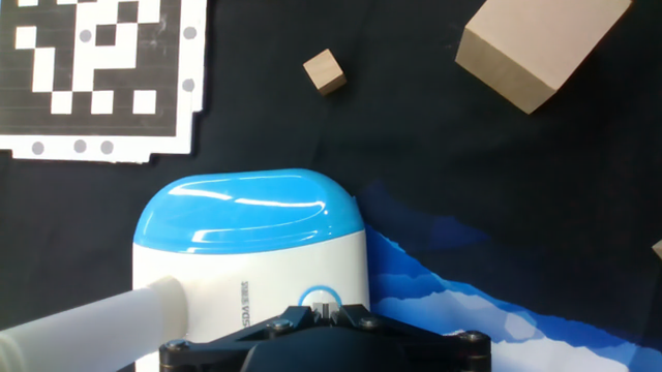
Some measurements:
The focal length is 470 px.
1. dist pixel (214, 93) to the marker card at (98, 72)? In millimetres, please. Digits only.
92
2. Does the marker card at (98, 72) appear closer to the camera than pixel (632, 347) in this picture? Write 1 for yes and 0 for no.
0
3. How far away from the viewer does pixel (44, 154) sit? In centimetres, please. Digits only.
35.5
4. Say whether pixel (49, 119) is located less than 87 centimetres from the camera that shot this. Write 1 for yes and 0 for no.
1
